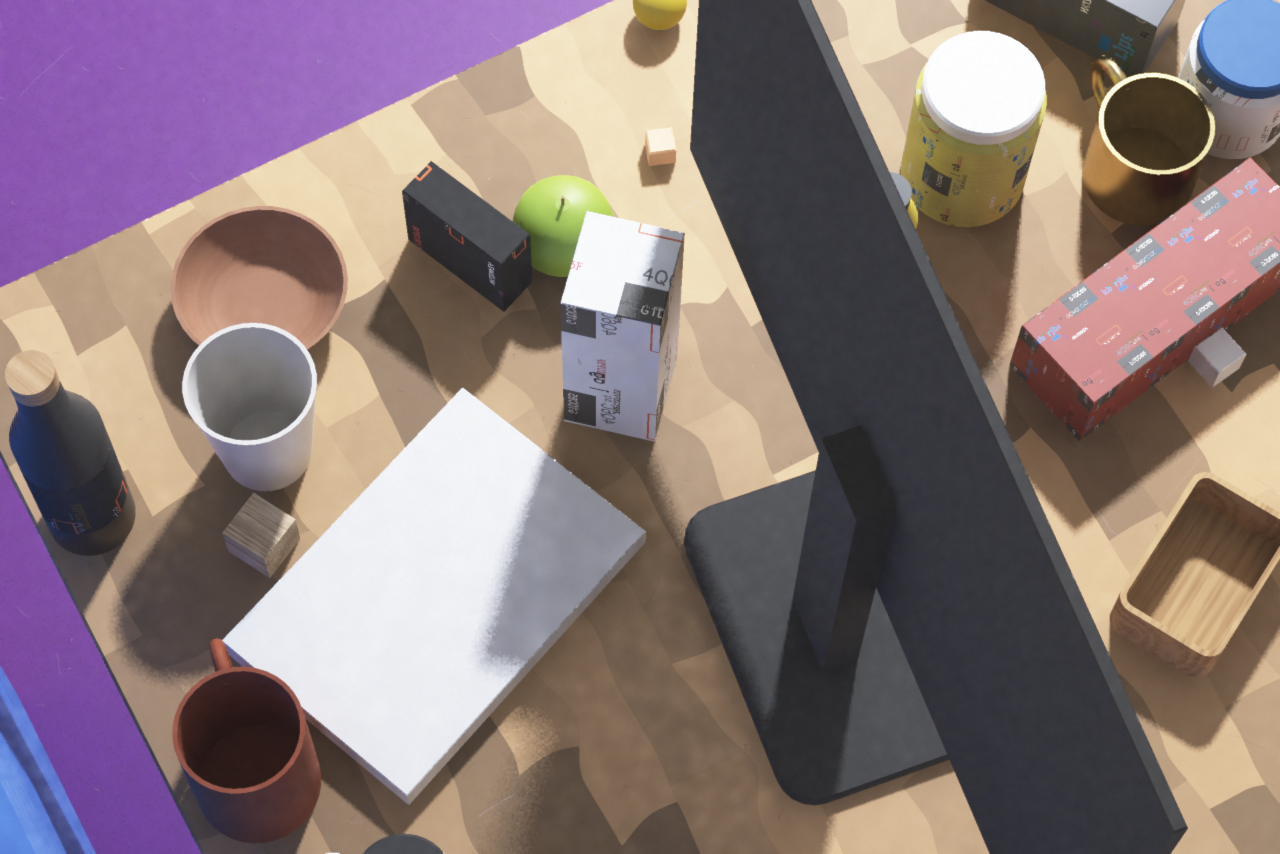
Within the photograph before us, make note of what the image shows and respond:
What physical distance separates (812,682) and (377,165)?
19.52 inches

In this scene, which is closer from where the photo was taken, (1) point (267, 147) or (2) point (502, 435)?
(2) point (502, 435)

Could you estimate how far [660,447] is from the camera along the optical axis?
1.977 m

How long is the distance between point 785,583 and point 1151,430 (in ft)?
0.927

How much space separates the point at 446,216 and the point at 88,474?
31.1cm

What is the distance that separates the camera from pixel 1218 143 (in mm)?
2051

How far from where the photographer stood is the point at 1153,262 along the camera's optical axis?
1967 millimetres

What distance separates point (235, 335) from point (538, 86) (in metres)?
0.334

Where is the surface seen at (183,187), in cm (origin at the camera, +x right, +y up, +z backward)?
(-46.1, 24.2, -290.0)

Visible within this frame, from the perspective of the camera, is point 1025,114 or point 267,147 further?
point 267,147

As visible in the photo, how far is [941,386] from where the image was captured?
1.483 meters

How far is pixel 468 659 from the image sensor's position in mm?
1891

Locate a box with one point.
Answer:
[467, 236]

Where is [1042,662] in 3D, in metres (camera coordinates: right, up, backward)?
(0.205, -0.120, -1.465)

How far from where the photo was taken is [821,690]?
6.226 feet

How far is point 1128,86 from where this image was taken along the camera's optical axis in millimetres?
2018

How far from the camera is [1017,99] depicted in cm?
194.0

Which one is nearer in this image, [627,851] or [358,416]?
[627,851]
